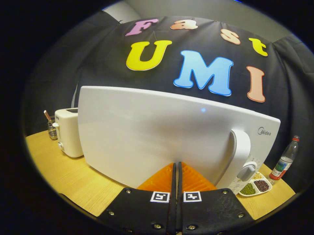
**Question:** Does the camera see the spot at pixel (114, 174) at a greater distance than the microwave at (163, 130)?
**Answer:** Yes

**Question:** How far back from the lens is the spot at pixel (163, 85), in inches?
**Answer:** 23.3 inches

**Question:** In three-dimensional space, how far apart are the microwave at (163, 130) and the spot at pixel (190, 94), in inches?
**Answer:** 18.9 inches

**Question:** Quick check: how far is the spot at pixel (181, 134) from the spot at pixel (114, 174), in inches?
**Answer:** 7.1 inches

**Question:** hey which is further back, the spot at pixel (190, 94) or the spot at pixel (101, 95)
**Answer:** The spot at pixel (190, 94)

